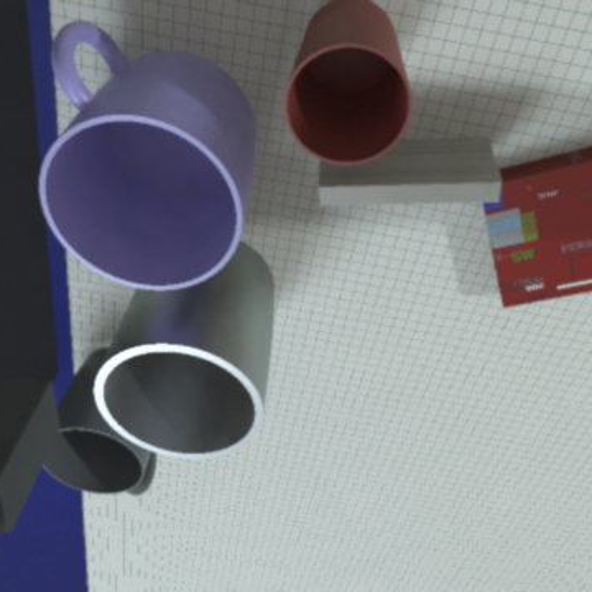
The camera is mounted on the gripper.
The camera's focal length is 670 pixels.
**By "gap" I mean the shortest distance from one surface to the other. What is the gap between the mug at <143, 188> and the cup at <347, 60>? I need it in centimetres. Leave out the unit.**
3

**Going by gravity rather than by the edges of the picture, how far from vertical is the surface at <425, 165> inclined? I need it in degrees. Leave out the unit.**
0

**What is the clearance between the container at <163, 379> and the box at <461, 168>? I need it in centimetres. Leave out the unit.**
8

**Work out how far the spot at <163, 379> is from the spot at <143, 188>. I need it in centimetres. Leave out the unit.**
13

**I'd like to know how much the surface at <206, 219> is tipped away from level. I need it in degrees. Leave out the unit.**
87

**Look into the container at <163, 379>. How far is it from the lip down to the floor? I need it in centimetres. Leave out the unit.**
11

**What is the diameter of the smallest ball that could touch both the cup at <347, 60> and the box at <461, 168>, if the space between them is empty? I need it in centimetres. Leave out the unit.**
3

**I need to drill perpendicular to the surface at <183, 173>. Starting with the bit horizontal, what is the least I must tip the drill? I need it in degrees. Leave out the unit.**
90

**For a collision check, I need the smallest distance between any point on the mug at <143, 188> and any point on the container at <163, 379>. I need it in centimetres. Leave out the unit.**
2

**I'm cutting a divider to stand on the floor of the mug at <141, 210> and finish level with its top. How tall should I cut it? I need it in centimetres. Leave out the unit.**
9

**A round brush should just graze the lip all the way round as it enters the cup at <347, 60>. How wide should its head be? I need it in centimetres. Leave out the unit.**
5

